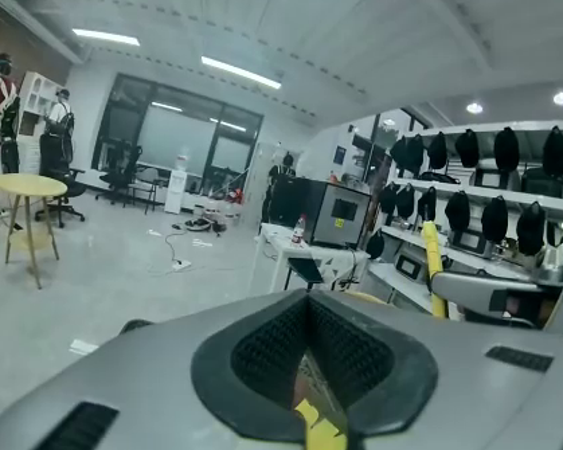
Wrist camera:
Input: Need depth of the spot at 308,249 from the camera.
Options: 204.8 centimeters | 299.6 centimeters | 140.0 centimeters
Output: 140.0 centimeters
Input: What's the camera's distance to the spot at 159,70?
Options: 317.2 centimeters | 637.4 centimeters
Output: 317.2 centimeters
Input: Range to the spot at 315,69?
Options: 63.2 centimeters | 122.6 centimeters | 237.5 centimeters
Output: 237.5 centimeters
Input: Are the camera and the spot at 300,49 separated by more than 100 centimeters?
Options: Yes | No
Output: Yes
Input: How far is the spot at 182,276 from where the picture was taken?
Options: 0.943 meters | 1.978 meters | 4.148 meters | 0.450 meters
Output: 1.978 meters
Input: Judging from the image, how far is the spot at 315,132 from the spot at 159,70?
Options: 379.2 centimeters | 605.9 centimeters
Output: 379.2 centimeters
